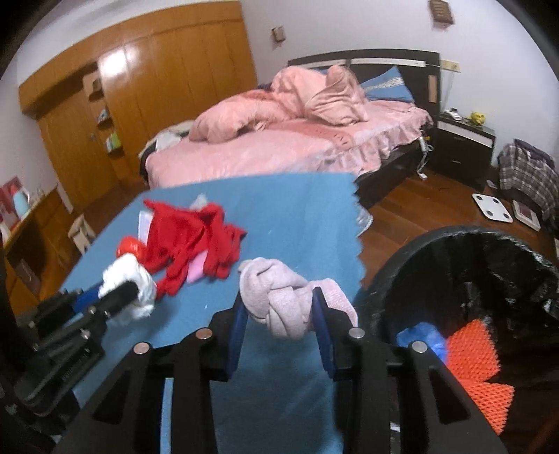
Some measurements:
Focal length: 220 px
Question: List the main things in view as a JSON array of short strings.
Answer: ["bed", "pink bedding", "blue pillow", "blue table", "red cloth", "crumpled pale cloths", "black robot grippers", "black bin", "orange cloth", "bedside cabinet", "wooden wardrobe"]

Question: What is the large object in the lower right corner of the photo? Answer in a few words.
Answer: A black bin

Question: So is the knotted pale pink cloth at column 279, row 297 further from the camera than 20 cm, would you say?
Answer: No.

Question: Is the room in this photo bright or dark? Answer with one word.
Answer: Bright

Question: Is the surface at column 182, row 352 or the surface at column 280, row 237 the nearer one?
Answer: surface at column 182, row 352

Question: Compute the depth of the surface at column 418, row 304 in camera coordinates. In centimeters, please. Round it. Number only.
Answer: 21

